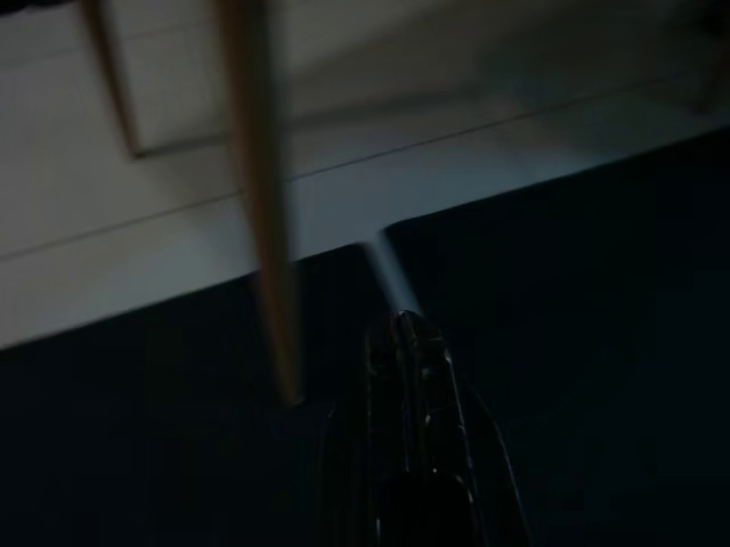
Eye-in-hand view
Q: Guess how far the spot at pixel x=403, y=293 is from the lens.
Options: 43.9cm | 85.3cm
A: 85.3cm
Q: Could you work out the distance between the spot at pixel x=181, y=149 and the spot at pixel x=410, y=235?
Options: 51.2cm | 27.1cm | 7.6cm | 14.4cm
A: 51.2cm
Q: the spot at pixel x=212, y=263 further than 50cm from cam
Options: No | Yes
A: Yes
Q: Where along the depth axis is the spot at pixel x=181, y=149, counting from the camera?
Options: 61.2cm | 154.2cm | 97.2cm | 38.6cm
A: 97.2cm
